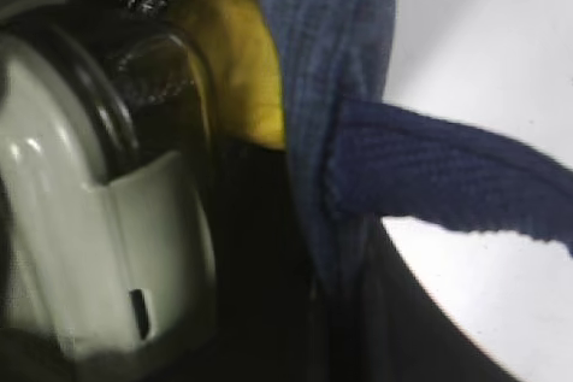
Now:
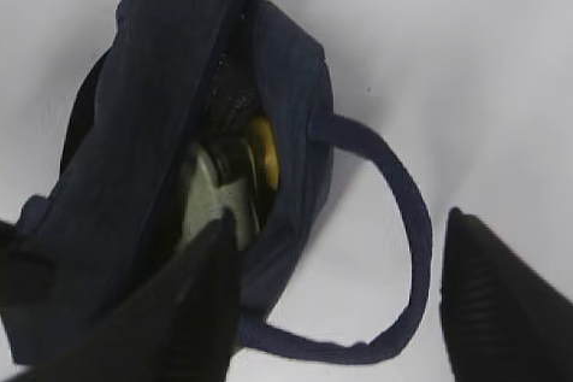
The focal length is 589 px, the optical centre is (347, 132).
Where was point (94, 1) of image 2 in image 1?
out of view
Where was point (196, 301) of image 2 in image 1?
on the gripper
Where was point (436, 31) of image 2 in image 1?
out of view
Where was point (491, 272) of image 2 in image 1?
on the gripper
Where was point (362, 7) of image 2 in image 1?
out of view
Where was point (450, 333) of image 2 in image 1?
on the gripper
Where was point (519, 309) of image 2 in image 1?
on the gripper
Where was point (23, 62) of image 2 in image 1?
out of view
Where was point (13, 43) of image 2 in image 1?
out of view
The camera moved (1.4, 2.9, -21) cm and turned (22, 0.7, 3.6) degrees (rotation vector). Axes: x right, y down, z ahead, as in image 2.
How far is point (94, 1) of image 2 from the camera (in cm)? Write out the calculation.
Match in image 1: out of view, so can't triangulate
Depth ≈ 49.6 cm
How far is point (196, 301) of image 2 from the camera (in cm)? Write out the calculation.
Match in image 1: it moves with the camera, so can't triangulate
Depth ≈ 8.9 cm
